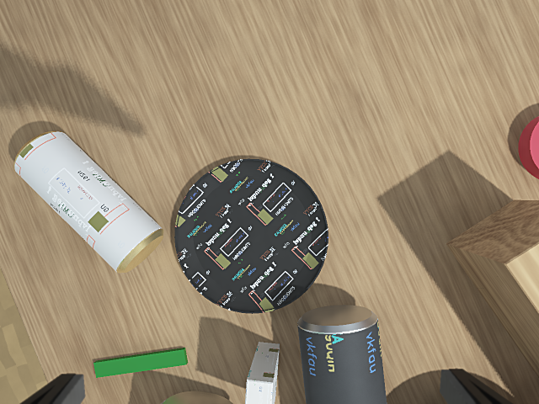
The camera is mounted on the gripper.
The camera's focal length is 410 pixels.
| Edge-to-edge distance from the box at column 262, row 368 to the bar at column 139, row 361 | 0.07 m |
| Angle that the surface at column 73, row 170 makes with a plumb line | 51 degrees |
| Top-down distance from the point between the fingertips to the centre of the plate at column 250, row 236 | 0.04 m |
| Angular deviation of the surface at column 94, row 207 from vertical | 72 degrees |
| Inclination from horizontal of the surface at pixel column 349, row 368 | 7 degrees |
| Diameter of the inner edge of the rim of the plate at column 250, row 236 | 0.14 m |
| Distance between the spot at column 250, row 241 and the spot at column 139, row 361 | 0.15 m |
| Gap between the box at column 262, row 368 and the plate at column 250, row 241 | 0.03 m |
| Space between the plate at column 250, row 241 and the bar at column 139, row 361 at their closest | 0.05 m |
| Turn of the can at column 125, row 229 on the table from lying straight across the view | 44 degrees |
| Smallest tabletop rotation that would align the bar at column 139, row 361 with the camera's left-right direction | 10 degrees |
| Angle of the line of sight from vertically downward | 5 degrees |
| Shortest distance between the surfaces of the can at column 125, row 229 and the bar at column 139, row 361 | 0.08 m |
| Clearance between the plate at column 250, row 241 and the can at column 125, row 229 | 0.01 m |
